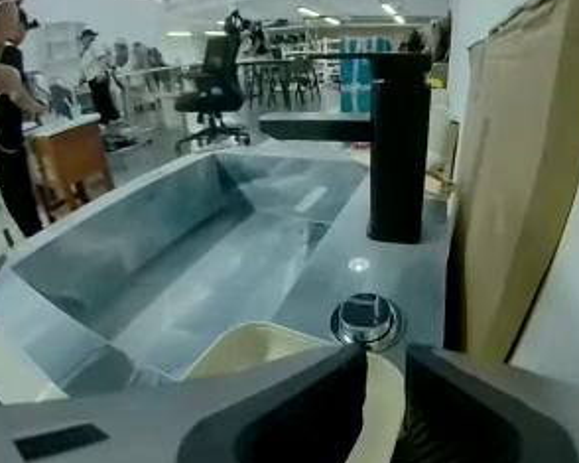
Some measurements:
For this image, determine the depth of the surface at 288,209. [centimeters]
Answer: About 58.8 centimetres
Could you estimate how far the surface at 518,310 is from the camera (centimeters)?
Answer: About 10.6 centimetres
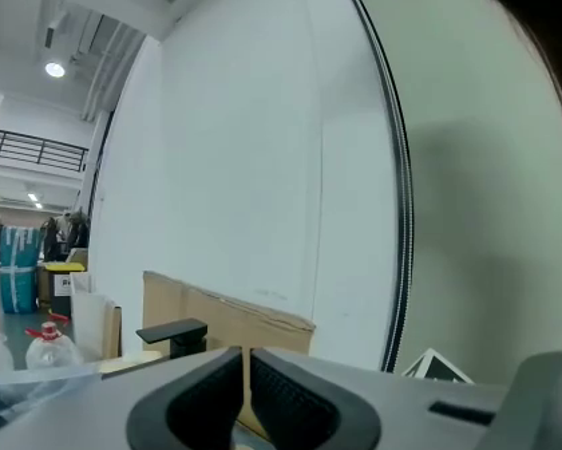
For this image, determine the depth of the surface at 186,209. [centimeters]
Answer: About 49.6 centimetres
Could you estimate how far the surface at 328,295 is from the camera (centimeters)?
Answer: About 24.7 centimetres
